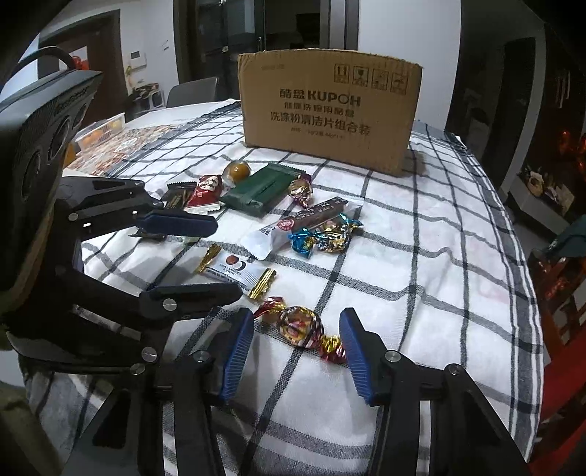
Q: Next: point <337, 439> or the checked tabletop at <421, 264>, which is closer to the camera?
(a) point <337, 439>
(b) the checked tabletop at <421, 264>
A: a
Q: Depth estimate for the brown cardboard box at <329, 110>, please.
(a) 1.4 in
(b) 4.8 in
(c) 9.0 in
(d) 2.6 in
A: c
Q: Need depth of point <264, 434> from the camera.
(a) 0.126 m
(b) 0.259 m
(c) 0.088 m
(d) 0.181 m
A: c
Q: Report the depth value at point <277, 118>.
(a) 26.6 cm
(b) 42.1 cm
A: a
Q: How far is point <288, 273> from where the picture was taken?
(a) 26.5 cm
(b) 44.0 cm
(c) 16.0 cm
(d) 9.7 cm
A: c
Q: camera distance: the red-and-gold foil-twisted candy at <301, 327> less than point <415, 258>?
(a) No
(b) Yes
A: b
